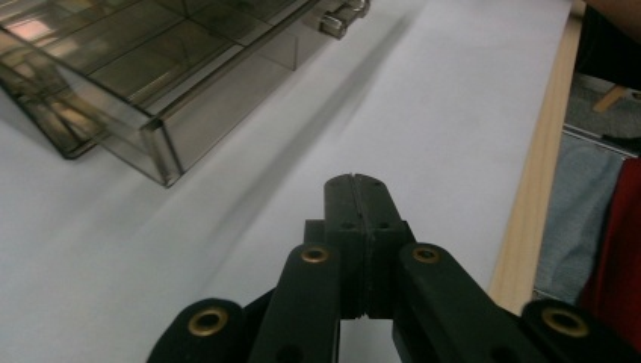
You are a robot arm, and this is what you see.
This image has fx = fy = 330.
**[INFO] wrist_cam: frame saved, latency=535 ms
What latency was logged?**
535 ms

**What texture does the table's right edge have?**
Light wood grain

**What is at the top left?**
It is a clear, smoky-tinted plastic container with compartments.

**Looking at this photo, would you say the point at 342,17 is nearer to the camera than point 77,238? Yes or no?**
no

**Which one is more in the foreground, point 481,96 or point 525,220?**
point 525,220

**What distance is point 525,195 from the camera at? Spell it out.**
seventeen centimetres

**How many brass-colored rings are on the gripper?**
Four

